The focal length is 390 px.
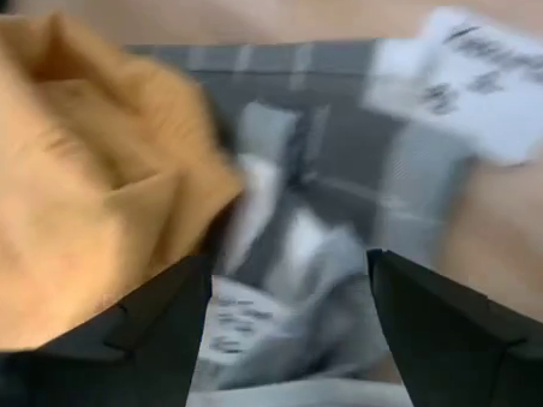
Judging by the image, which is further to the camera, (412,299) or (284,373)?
(284,373)

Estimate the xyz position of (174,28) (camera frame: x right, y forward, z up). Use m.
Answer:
(-0.052, 0.206, 0.094)

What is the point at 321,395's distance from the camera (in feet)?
0.434

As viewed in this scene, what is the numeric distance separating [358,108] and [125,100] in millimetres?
100

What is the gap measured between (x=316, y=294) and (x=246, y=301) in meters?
0.026

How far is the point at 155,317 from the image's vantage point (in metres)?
0.066

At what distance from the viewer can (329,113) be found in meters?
0.151

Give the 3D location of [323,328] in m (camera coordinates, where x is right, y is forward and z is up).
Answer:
(0.018, 0.136, -0.043)

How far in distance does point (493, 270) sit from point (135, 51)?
209mm

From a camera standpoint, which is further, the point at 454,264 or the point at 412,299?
the point at 454,264

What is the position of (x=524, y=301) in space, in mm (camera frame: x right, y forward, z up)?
(73, 115, -29)

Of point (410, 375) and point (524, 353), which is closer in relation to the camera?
point (524, 353)

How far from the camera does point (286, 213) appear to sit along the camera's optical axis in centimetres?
14.5

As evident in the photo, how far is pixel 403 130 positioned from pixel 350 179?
2.4cm

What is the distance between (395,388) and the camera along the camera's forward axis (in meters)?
0.127

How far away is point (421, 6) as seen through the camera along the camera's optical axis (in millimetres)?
137

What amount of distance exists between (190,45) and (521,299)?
178mm

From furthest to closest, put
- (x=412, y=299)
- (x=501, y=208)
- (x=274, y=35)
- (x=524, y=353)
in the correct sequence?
(x=274, y=35), (x=501, y=208), (x=412, y=299), (x=524, y=353)

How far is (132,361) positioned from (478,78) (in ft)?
0.415

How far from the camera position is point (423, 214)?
0.422 ft

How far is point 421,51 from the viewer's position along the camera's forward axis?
0.135 metres

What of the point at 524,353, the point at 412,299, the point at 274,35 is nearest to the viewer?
the point at 524,353

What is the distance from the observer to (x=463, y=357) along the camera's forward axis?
0.067 meters
